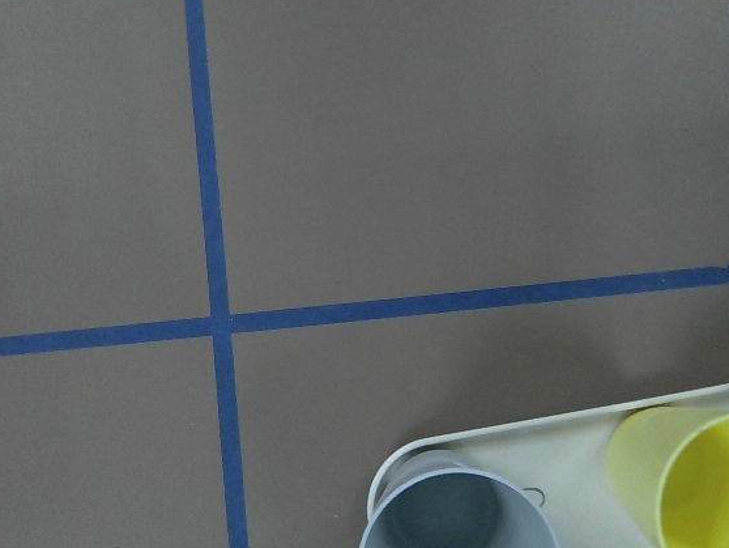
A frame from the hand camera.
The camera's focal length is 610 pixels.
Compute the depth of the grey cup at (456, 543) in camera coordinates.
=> Close to 30.3cm.
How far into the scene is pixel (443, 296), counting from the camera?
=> Depth: 31.7cm.
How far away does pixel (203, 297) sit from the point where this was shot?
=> That's 32.1cm.
